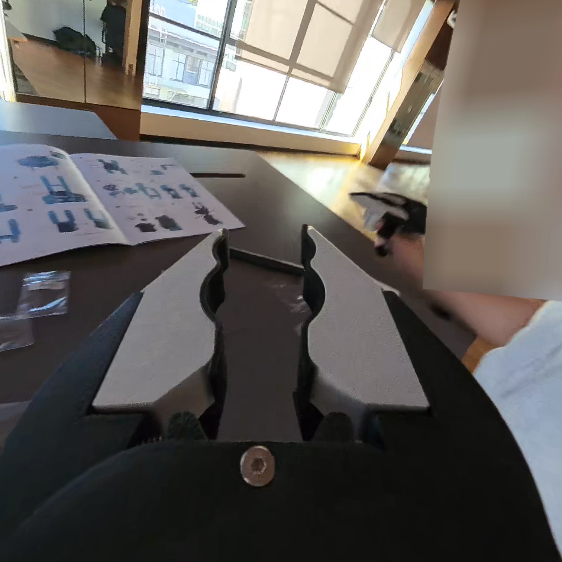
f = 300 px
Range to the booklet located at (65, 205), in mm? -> Maybe 399 millimetres.
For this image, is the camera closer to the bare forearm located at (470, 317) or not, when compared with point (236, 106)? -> Yes.
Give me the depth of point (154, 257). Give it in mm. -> Depth: 404 millimetres.
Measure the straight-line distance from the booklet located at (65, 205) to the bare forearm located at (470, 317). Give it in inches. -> roughly 25.8 inches
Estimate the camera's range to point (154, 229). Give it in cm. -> I'd say 44.5 centimetres.
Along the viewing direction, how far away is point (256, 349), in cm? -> Point (256, 349) sits about 35.5 centimetres away.
